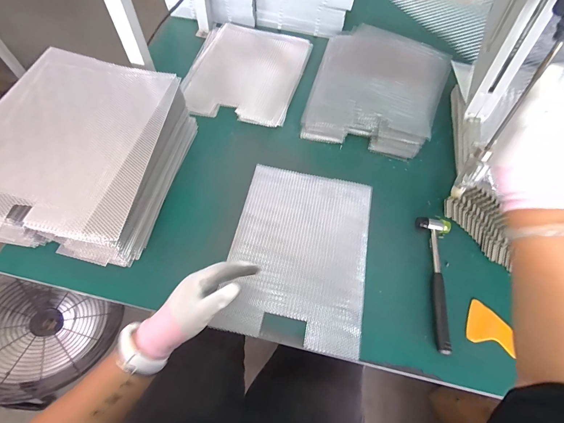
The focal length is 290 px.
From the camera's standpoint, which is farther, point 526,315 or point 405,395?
point 405,395

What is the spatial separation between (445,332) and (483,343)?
0.206 ft

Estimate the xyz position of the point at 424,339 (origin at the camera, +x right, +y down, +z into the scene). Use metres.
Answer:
(0.241, 0.216, 0.491)

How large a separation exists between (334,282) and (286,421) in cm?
29.3

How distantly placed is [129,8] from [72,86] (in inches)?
6.53

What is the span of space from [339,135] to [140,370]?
555mm

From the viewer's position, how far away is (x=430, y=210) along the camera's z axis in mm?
605

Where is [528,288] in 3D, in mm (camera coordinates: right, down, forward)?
(284, 89, 334)

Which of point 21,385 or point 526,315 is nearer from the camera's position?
point 526,315

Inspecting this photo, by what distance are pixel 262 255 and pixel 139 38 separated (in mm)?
463

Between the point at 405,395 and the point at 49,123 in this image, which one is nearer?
the point at 49,123

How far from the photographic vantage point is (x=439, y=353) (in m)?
0.47

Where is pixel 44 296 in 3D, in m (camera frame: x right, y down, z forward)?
(-0.715, 0.255, 0.875)

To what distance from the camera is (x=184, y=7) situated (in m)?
0.81

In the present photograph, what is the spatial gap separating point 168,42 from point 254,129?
0.39 m

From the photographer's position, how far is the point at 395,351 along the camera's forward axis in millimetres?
491

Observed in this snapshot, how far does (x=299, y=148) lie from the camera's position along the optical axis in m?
0.66

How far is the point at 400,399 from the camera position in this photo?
96.6 centimetres

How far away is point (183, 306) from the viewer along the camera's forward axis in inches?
14.48

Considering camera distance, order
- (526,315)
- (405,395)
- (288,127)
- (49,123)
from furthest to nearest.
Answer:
(405,395)
(288,127)
(49,123)
(526,315)

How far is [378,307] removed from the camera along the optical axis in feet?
1.72

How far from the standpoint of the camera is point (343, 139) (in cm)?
66.8

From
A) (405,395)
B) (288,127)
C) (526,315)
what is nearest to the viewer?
(526,315)
